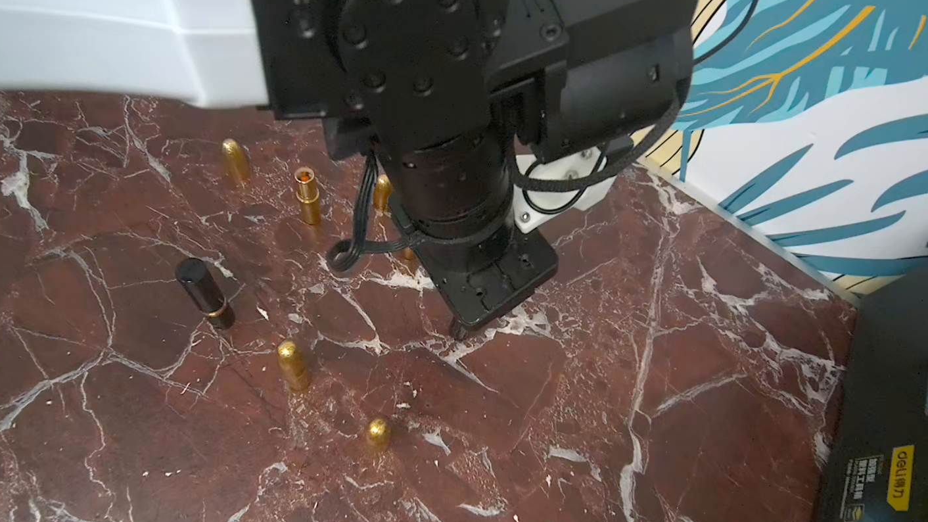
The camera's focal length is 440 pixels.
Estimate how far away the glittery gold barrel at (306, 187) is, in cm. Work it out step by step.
Physical span ≈ 5.3 cm
Opposite edges: (304, 166), (311, 224)
Span in the image = √((311 − 304)² + (224 − 166)²) = 58 px
Distance from the camera = focal length × physical span ÷ span in the image = 440 × 5.3 ÷ 58 = 40.2 cm
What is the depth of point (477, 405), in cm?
38.6
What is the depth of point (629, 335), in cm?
44.2
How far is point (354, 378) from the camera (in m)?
0.38
